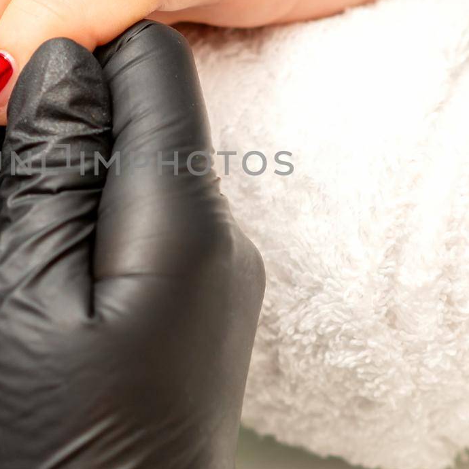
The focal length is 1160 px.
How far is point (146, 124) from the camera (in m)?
0.218
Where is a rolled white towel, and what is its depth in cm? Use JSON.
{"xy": [415, 227], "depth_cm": 24.3}
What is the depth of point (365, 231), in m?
0.241
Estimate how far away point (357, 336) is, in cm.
24.2
